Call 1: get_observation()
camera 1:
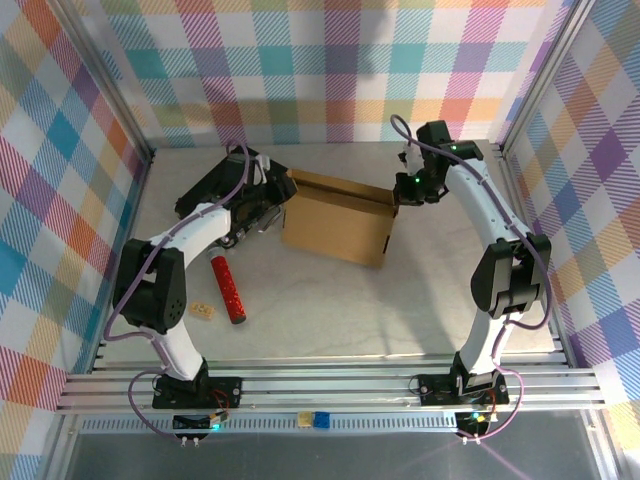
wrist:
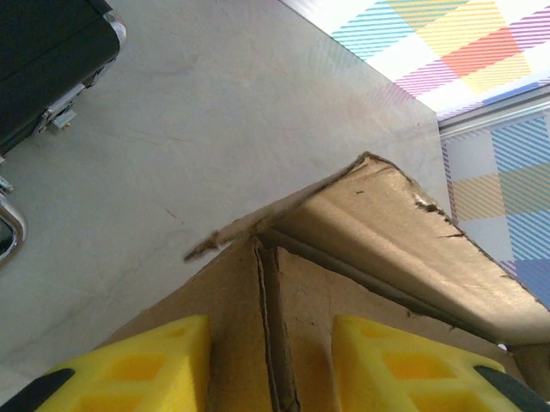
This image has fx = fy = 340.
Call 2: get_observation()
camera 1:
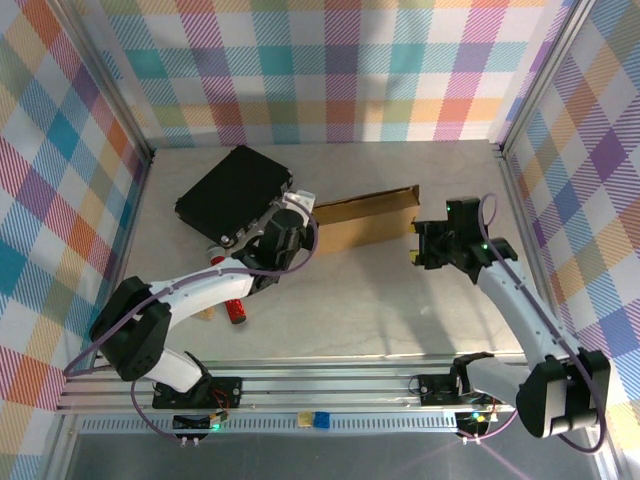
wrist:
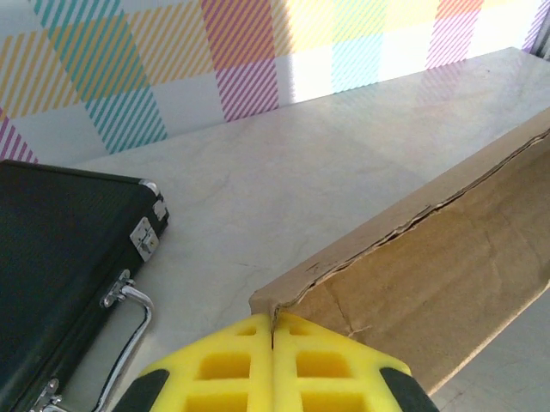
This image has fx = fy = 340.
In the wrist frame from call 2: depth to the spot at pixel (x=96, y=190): 32.3 cm
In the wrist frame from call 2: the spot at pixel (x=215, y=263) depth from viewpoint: 33.4 cm
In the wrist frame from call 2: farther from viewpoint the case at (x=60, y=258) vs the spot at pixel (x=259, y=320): the case at (x=60, y=258)
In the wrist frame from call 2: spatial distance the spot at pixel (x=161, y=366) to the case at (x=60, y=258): 25.3 cm
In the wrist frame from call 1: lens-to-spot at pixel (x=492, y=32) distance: 45.8 cm
